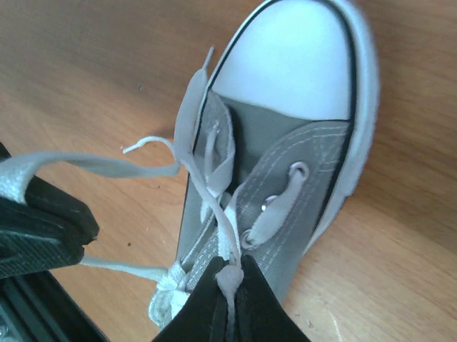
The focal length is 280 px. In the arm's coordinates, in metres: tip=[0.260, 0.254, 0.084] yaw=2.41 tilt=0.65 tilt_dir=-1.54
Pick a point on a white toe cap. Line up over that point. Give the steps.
White toe cap: pixel (292, 64)
Spot straight below the gripper: (258, 252)
Error right in the image ≈ 0.013 m
Error up in the image ≈ 0.077 m
Image right, in the arm's axes = (cos(yaw), sin(yaw)) = (cos(2.41), sin(2.41)) = (-0.744, 0.668)
Image up, in the arm's axes = (-sin(yaw), cos(yaw)) = (-0.668, -0.744)
Move = error right · image right + error up · image up = 0.013 · (-0.744, 0.668) + 0.077 · (-0.668, -0.744) = (-0.061, -0.049) m
Target = tip + move = (0.260, 0.254) + (-0.061, -0.049) = (0.199, 0.205) m
Length of the move = √((-0.061)² + (-0.049)²) = 0.078 m
Lined up to begin with (within 0.02 m)? 0.078 ≥ 0.02, so no
